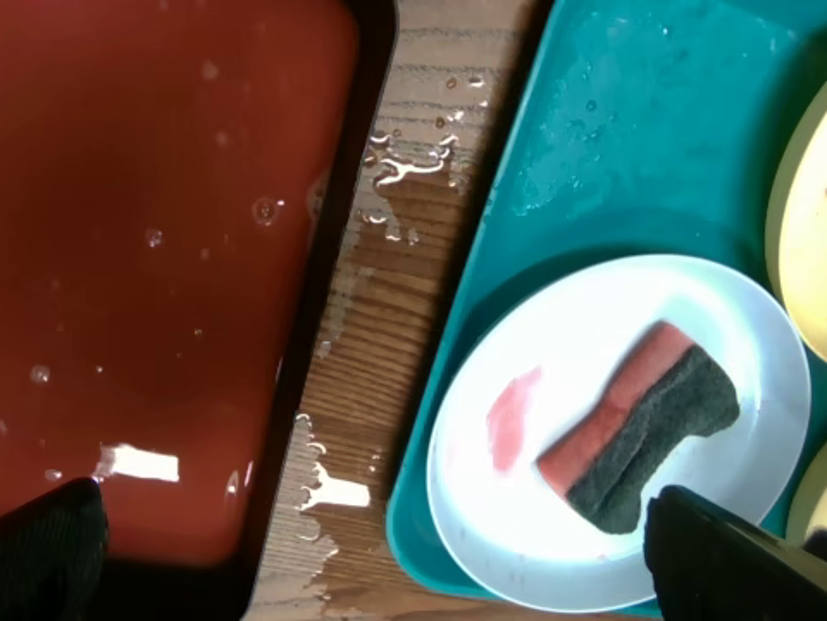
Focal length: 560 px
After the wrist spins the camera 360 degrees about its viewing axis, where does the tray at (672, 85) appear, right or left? right
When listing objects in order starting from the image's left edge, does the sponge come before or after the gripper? after
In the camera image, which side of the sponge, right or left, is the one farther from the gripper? right
